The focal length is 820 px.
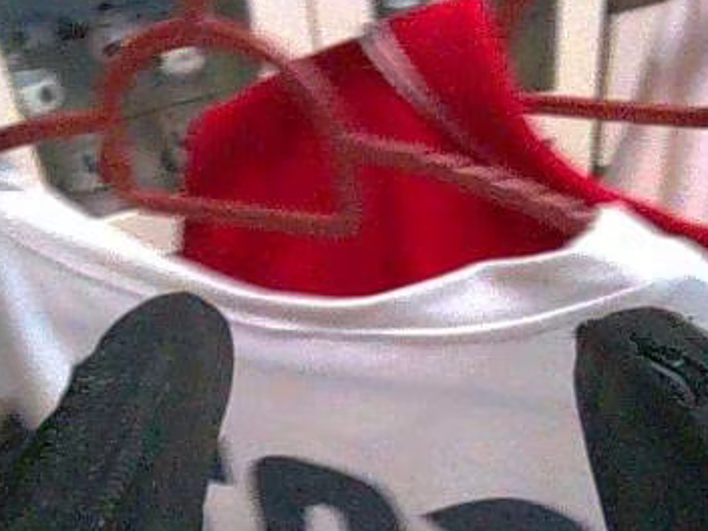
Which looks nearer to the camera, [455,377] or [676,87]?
[455,377]

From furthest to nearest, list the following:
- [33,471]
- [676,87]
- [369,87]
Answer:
[676,87] > [369,87] > [33,471]

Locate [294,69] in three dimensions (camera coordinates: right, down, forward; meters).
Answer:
(-0.015, -0.050, 0.207)

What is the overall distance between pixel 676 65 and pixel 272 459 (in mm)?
294

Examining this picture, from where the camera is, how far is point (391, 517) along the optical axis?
28.3 cm

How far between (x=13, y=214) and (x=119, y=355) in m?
0.188

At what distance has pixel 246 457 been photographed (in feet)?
0.938

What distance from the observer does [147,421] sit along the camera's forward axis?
0.235 ft

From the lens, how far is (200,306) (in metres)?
0.097

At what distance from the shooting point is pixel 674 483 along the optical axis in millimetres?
75

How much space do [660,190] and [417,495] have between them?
25.9 centimetres

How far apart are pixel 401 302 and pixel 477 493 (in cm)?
8.0

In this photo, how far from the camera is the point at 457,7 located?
10.00 inches

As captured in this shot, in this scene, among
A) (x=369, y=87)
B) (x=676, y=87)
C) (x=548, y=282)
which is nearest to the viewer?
(x=548, y=282)

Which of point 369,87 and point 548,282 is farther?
point 369,87

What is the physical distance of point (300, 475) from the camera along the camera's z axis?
28.4 cm

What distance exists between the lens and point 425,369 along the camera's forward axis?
0.234 meters

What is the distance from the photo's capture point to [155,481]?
70 mm

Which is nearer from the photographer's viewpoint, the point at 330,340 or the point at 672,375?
the point at 672,375

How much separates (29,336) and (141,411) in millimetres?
215

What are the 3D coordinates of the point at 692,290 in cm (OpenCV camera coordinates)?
(7.9, 0.6, 19.1)

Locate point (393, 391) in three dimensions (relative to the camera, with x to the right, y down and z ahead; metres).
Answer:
(0.012, 0.038, 0.245)

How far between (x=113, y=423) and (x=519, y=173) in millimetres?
201
